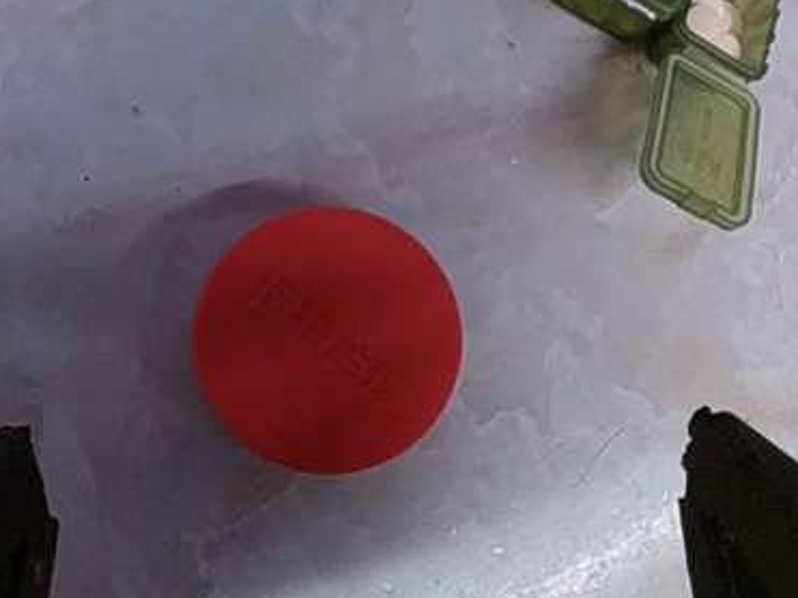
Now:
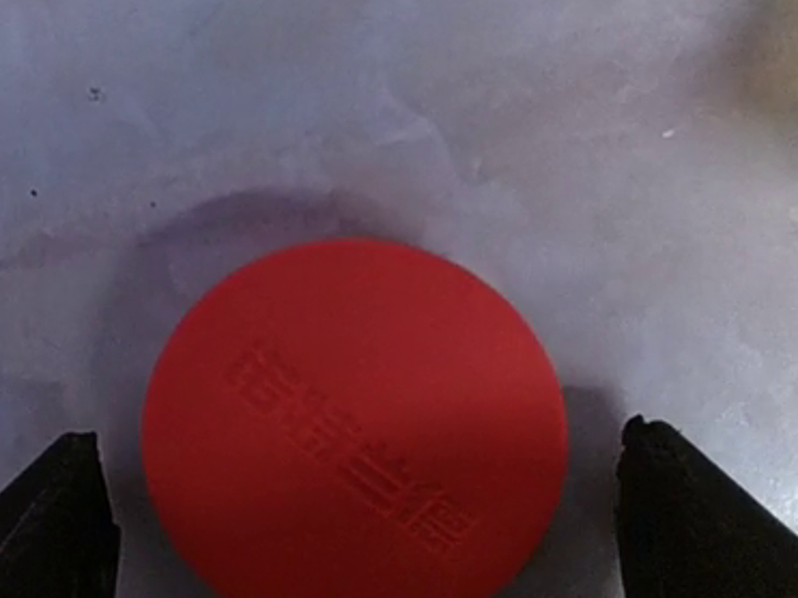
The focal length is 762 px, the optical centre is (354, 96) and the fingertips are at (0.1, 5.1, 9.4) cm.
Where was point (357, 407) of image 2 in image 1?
[336, 312]
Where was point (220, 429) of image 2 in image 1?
[248, 327]
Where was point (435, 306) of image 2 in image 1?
[384, 250]
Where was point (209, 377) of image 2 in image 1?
[242, 293]
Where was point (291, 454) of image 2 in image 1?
[293, 342]
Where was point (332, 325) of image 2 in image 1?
[320, 260]
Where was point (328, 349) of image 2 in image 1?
[317, 275]
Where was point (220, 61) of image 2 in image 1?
[226, 95]
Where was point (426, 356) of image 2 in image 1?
[379, 280]
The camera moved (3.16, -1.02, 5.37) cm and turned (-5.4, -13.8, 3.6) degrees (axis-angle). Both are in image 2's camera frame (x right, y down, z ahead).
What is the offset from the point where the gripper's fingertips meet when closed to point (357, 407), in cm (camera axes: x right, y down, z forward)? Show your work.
Match in image 1: (336, 312)
Lens distortion: noticeable, but triangulation still works here
With the camera's turn undone = (336, 312) rotated by (5.4, 13.8, -3.6) degrees = (532, 235)
Disparity in x = 532 − 357 = 175 px
Pixels from centre = 532 − 354 = 178 px
Depth = (focal length × move right − pixels from centre × move ahead) ÷ disparity = (762 × 3.16 − 178 × 5.37) ÷ 175 = (2407.92 − 955.86) ÷ 175 = 1452.06 ÷ 175 = 8.3 cm
Right of the camera ≈ 0.0 cm
Down from the camera ≈ 3.6 cm
From the fingertips = (right, down, depth) − fingertips = (0.0, 3.6, 8.3) − (0.1, 5.1, 9.4) = (-0.1, -1.5, -1.1) cm
Between the fingers? no
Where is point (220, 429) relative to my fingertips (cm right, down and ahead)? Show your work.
Match in image 1: (248, 327)
Lens distortion: noticeable, but triangulation still works here
With the camera's turn undone = (248, 327) rotated by (5.4, 13.8, -3.6) degrees = (445, 250)
Disparity in x = 445 − 220 = 225 px
Pixels from centre = 445 − 354 = 91 px
Depth = (focal length × move right − pixels from centre × move ahead) ÷ disparity = (762 × 3.16 − 91 × 5.37) ÷ 225 = (2407.92 − 488.67) ÷ 225 = 1919.25 ÷ 225 = 8.5 cm
Right of the camera ≈ -1.6 cm
Down from the camera ≈ 4.0 cm
From the fingertips = (right, down, depth) − fingertips = (-1.6, 4.0, 8.5) − (0.1, 5.1, 9.4) = (-1.7, -1.1, -0.9) cm
Between the fingers? maybe
